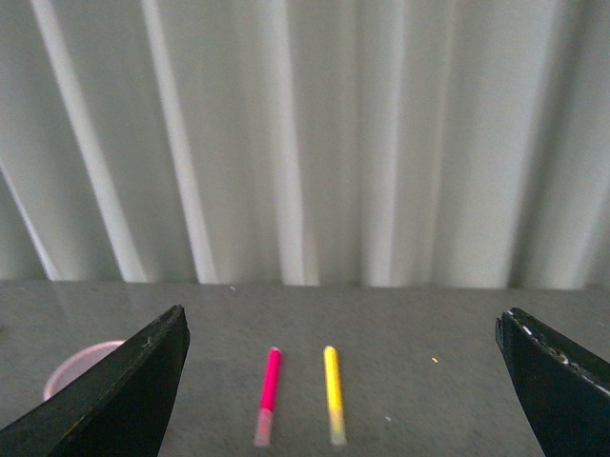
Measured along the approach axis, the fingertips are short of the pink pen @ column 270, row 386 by 0.229 m.
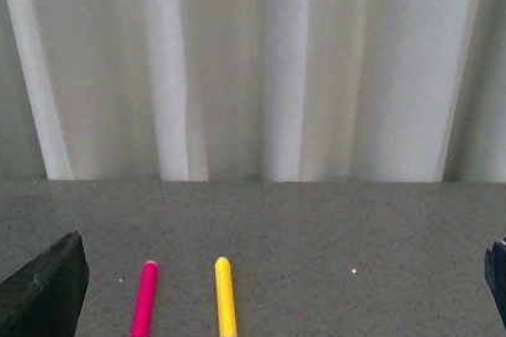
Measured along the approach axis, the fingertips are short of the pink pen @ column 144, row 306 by 0.242 m.
